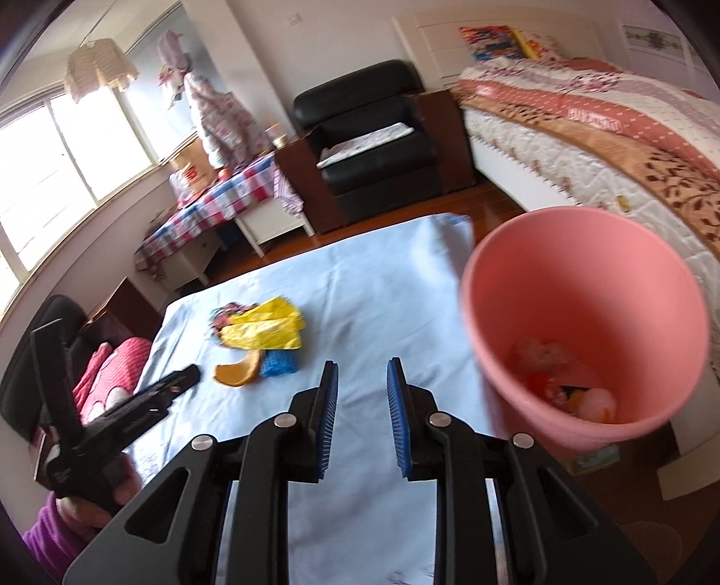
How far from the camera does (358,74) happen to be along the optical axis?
1.355 metres

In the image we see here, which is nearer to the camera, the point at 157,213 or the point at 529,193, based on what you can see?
the point at 529,193

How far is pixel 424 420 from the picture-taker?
7.9 centimetres

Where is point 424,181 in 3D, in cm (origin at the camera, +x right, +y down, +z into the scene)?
(31.0, -57.3, 127.0)

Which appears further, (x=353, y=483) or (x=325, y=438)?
(x=353, y=483)

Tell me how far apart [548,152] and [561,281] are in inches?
22.81

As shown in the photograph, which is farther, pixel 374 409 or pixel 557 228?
pixel 557 228

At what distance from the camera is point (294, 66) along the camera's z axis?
1.368 metres

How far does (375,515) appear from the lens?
0.139 m

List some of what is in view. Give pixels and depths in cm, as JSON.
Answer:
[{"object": "pink bin", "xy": [585, 315], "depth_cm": 25.9}]

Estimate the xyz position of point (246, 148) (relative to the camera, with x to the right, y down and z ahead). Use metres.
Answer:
(-0.777, -0.998, 1.566)

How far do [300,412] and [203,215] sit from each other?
1.669 meters

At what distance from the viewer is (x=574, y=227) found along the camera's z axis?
0.213 metres

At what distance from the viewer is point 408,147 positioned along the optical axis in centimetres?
115.2

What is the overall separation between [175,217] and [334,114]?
1201 mm

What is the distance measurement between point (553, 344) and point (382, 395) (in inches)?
10.37

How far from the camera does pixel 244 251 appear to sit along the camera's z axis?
6.058 ft

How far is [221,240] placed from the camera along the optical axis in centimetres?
201.3
